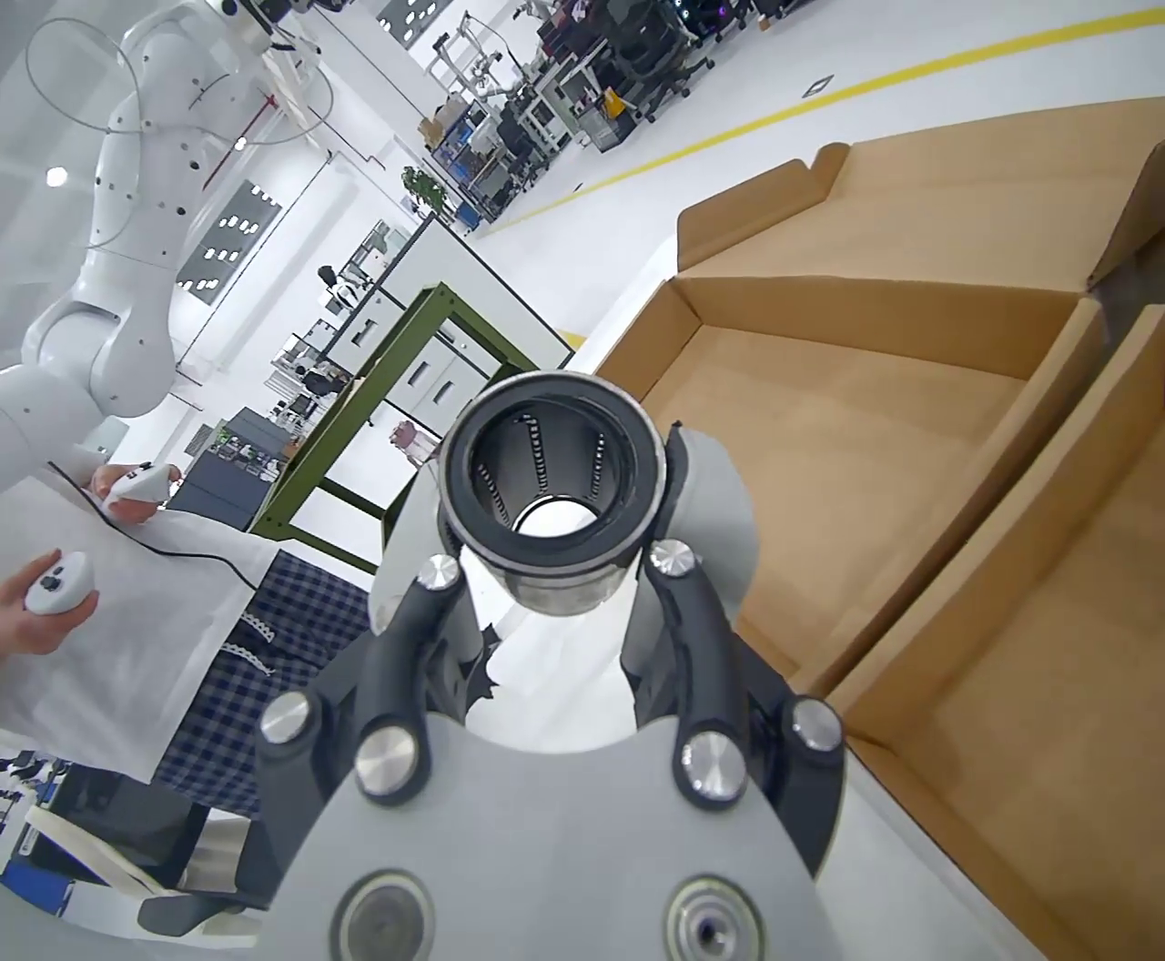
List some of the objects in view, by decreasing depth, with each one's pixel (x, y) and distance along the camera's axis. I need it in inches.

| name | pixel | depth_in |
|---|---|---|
| green potted plant | [424, 188] | 215.0 |
| black office chair | [528, 161] | 212.1 |
| gray cabinet | [215, 488] | 183.9 |
| black office chair | [648, 42] | 119.6 |
| white cabinet | [439, 384] | 76.3 |
| white cabinet | [455, 337] | 74.3 |
| white cabinet | [366, 329] | 68.9 |
| green metal frame | [306, 472] | 38.0 |
| open cardboard box | [880, 338] | 11.0 |

